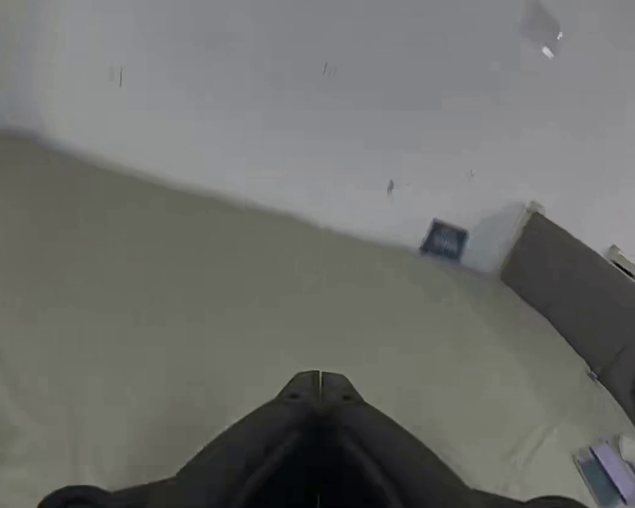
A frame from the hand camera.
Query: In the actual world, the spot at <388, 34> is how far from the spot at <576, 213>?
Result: 116.3 cm or so.
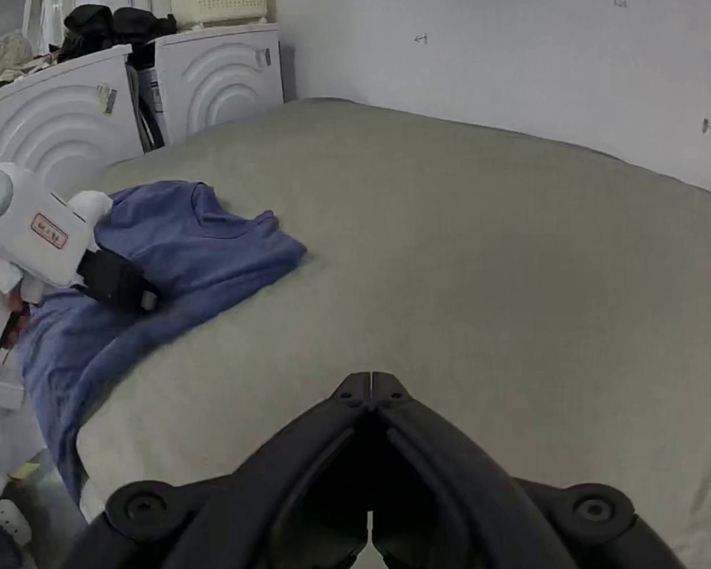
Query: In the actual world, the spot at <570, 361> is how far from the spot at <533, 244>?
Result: 18.3 cm or so.
